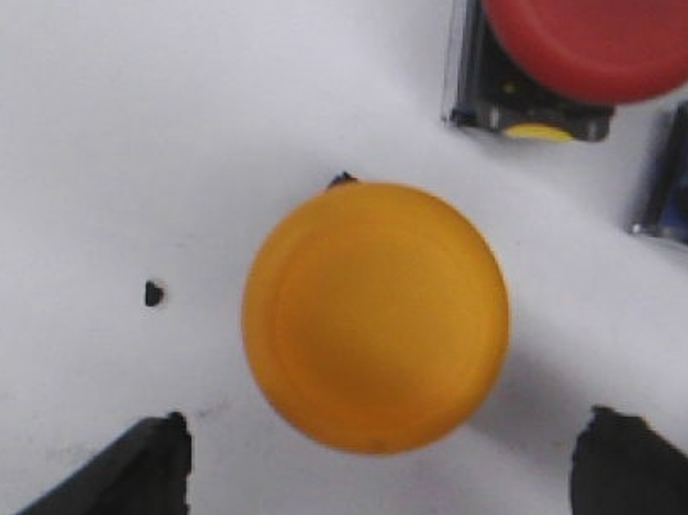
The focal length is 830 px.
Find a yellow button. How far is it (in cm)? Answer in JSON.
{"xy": [375, 309], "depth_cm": 11.6}
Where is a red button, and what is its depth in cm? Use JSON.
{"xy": [612, 4], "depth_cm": 11.5}
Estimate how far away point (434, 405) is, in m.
0.118
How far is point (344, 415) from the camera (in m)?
0.117
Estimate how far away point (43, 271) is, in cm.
18.8
